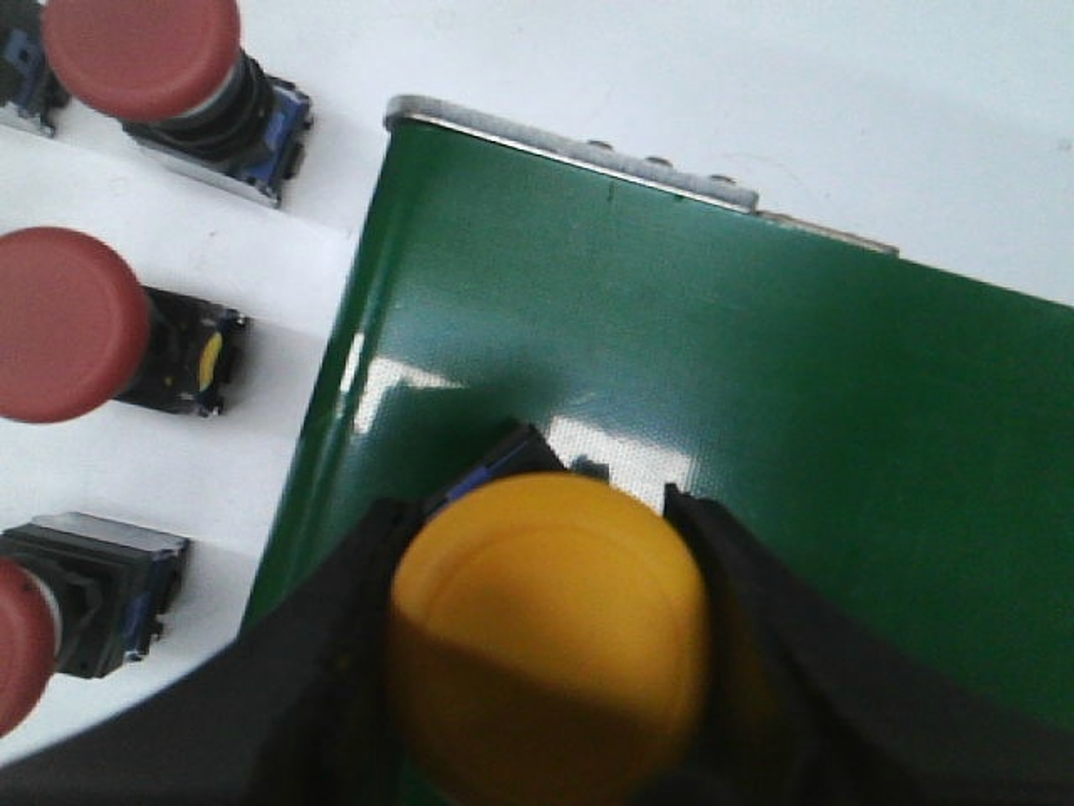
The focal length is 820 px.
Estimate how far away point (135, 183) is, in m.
0.234
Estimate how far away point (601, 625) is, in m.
0.096
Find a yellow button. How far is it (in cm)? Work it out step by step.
Location: (549, 620)
Endpoints: (388, 639), (707, 639)
Apparent span = 707 - 388 = 319 px
True span ≈ 3.8 cm
Distance from the camera = focal length × true span / apparent span = 820 × 3.8 / 319 = 9.8 cm
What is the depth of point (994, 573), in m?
0.172
